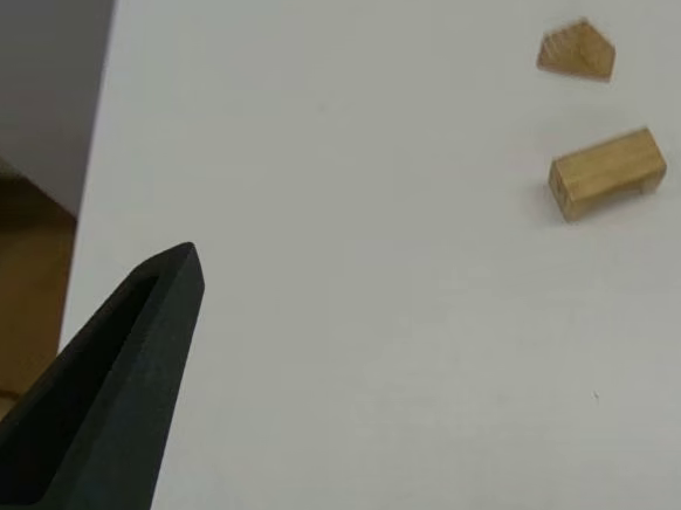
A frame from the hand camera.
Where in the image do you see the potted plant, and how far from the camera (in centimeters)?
There isn't a potted plant in this view.
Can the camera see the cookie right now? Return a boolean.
False
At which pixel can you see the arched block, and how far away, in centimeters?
(606, 174), 42.9 centimeters
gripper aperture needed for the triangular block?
I'd say 4.8 centimeters.
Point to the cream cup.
There isn't a cream cup in this view.
